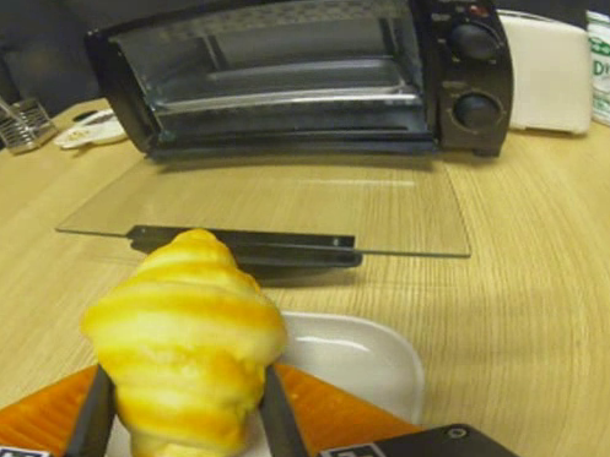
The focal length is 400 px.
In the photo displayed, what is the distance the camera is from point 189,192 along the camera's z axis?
37.0cm

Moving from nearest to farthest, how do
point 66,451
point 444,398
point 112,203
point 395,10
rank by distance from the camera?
1. point 66,451
2. point 444,398
3. point 395,10
4. point 112,203

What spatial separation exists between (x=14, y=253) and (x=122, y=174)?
0.167 m

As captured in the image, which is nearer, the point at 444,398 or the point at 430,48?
the point at 444,398

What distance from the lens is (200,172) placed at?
1.308 ft

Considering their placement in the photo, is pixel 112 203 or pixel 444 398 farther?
pixel 112 203

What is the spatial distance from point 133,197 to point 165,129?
10.0 centimetres

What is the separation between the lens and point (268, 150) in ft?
1.284

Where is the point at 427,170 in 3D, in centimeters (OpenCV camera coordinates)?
(11.4, -5.8, 34.5)

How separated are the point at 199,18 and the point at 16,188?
418 millimetres

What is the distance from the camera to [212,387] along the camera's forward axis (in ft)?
0.376

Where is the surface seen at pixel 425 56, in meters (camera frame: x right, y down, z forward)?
(0.104, -0.148, 0.272)

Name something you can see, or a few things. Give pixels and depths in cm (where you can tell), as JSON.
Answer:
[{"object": "white appliance", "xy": [548, 75]}, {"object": "croissant", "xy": [184, 353], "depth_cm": 11.8}, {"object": "white plate", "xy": [361, 359], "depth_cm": 18.8}, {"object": "round wooden table", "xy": [594, 267]}, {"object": "toaster oven", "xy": [306, 71]}, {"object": "small white bottle", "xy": [609, 71]}]

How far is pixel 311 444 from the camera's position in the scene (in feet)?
0.296

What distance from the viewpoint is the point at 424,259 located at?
0.843ft

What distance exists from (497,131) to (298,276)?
227 millimetres

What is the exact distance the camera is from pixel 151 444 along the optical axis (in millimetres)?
110

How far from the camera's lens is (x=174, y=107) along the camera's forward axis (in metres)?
0.388
